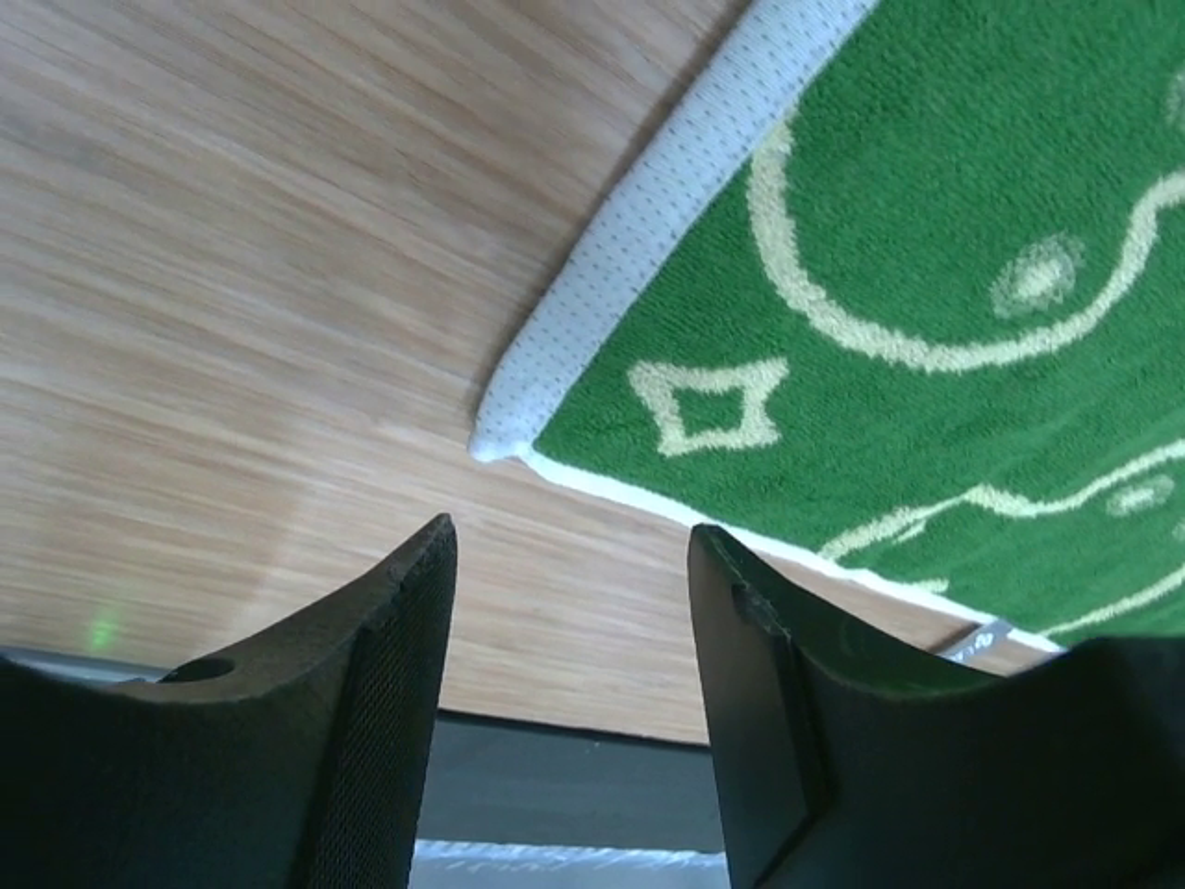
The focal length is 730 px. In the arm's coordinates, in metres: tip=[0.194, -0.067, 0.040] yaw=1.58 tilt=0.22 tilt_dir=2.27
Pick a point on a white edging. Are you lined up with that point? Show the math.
White edging: pixel (558, 473)
Spot straight below the gripper: (556, 440)
Gap right in the image ≈ 0.000 m
Gap up in the image ≈ -0.013 m
Image right, in the arm's axes = (cos(yaw), sin(yaw)) = (cos(1.58), sin(1.58)) = (-0.009, 1.000)
Image up, in the arm's axes = (-sin(yaw), cos(yaw)) = (-1.000, -0.009)
Move = gap right × image right + gap up × image up = 0.000 × (-0.009, 1.000) + (-0.013) × (-1.000, -0.009) = (0.013, 0.000) m
Target = tip + move = (0.194, -0.067) + (0.013, 0.000) = (0.207, -0.067) m
Distance to move = √(0.013² + 0.000²) = 0.013 m
Lined up (within 0.02 m)? 0.013 < 0.02, so yes
